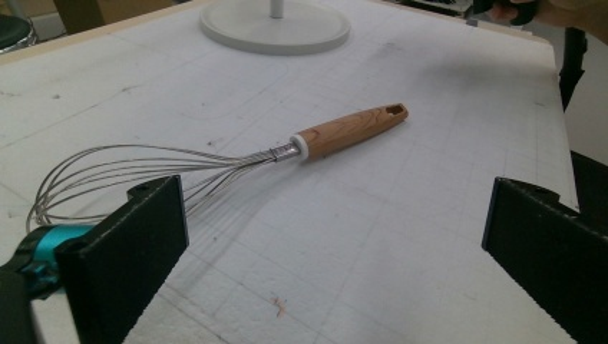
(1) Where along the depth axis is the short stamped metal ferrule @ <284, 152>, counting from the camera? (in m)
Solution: Roughly 0.22 meters.
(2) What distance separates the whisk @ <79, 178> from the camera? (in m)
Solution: Roughly 0.20 meters.
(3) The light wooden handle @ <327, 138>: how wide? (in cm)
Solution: Roughly 2 centimeters.
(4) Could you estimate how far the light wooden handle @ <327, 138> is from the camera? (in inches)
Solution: Roughly 9 inches.
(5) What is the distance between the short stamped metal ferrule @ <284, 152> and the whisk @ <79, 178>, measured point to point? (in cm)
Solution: Roughly 14 centimeters.
